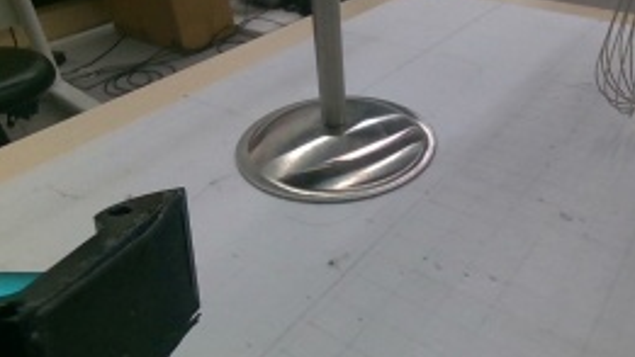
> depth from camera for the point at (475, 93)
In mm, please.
Depth: 453mm.
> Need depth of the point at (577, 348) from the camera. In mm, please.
Estimated at 232mm.
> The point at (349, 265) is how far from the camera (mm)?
Somewhere near 294mm.
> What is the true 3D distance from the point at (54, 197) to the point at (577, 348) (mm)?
approx 334mm
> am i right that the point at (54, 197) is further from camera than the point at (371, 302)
yes
